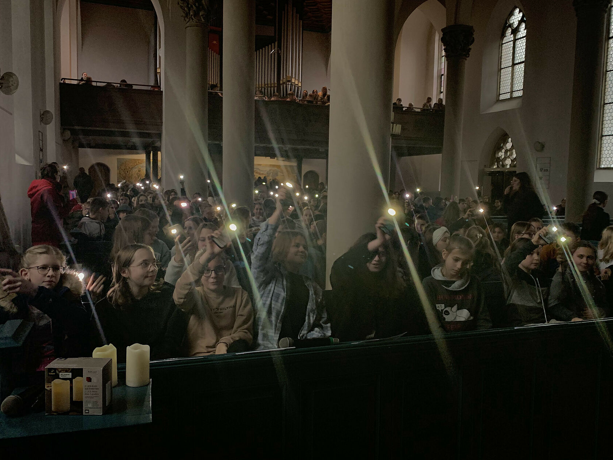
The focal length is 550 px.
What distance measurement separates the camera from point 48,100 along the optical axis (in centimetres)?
1318

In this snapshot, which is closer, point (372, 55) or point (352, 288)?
point (352, 288)

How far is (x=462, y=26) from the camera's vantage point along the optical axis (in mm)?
15766

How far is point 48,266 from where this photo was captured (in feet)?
10.4

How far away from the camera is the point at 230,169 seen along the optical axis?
9.51 metres

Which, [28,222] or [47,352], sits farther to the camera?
[28,222]

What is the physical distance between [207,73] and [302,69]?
13.6 metres

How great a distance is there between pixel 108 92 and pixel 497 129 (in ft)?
42.0

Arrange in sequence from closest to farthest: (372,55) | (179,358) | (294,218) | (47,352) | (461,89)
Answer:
(179,358)
(47,352)
(372,55)
(294,218)
(461,89)

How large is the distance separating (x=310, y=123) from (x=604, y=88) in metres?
8.46

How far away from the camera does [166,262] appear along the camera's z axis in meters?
5.14

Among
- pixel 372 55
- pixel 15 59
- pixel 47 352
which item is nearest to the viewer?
pixel 47 352

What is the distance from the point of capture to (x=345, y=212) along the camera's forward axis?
4744 millimetres

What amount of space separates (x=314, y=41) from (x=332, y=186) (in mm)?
22748

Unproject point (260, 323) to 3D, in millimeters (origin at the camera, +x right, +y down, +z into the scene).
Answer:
(-319, 656, 3846)

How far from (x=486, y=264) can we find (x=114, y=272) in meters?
3.60

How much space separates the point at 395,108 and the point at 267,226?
47.4 feet

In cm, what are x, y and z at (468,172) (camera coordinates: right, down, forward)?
(609, -217, 2053)

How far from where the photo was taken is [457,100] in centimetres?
1522

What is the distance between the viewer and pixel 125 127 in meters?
15.5

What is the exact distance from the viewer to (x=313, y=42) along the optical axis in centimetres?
2593

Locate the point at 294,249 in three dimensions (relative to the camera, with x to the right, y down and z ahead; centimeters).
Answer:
(-9, 14, 393)
